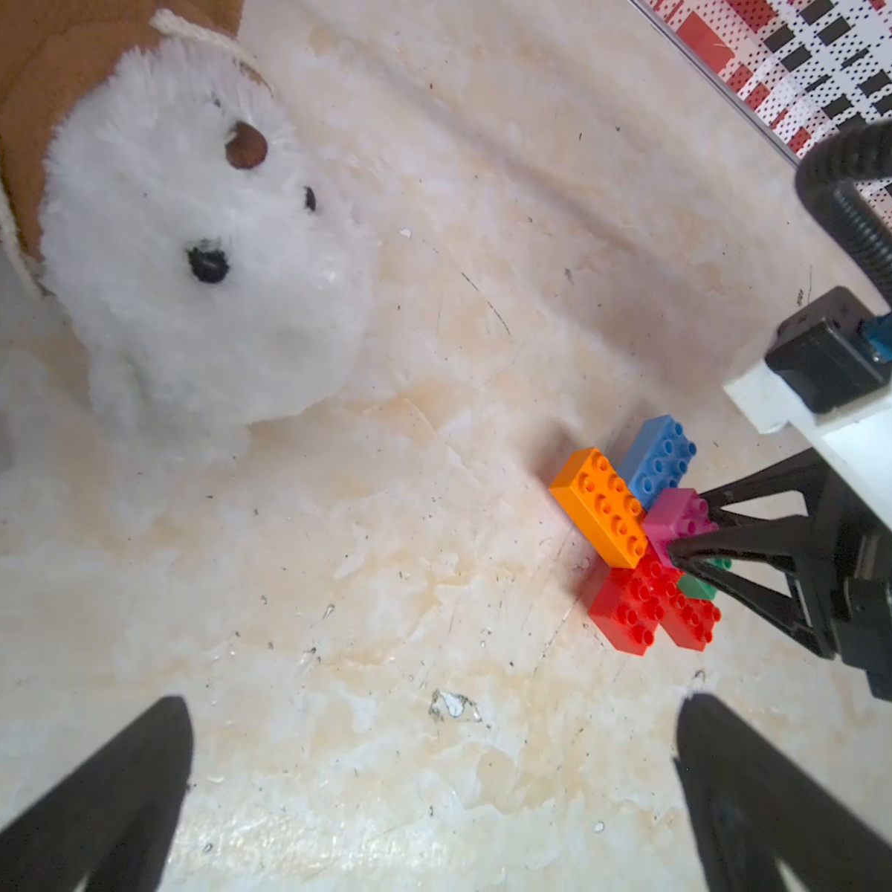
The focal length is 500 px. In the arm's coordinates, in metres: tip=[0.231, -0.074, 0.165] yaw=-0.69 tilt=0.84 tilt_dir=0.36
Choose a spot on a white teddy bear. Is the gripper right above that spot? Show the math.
White teddy bear: at (207, 270)
Spot straight below the gripper: (267, 633)
Offset right in the picture ~ -0.043 m
Offset up in the picture ~ 0.112 m
Picture right, in the arm's axes = (cos(yaw), sin(yaw)) = (cos(-0.69), sin(-0.69)) = (0.771, -0.637)
Picture up, in the arm's axes = (-sin(yaw), cos(yaw)) = (0.637, 0.771)
Move = offset right * picture right + offset up * picture up = -0.043 * (0.771, -0.637) + 0.112 * (0.637, 0.771) = (0.038, 0.114) m
Target = tip + move = (0.231, -0.074) + (0.038, 0.114) = (0.269, 0.040) m
Length of the move = sqrt(0.038**2 + 0.114**2) = 0.120 m
Lined up (within 0.02 m)? 0.120 >= 0.02, so no
